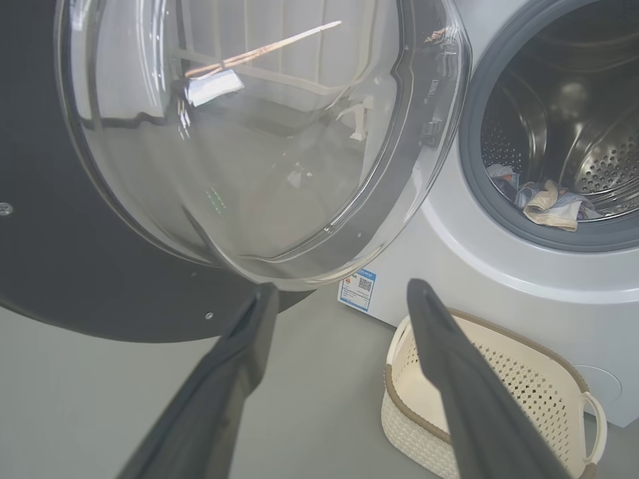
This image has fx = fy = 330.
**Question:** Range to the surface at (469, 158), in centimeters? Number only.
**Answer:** 43.3

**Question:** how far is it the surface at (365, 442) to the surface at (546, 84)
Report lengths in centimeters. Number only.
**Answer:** 73.0

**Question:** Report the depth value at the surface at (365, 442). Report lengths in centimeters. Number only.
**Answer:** 49.4

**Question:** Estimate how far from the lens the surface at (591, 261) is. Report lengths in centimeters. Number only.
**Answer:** 42.1

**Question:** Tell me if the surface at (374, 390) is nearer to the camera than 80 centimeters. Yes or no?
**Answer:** yes

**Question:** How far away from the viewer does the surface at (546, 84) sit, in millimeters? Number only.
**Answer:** 584

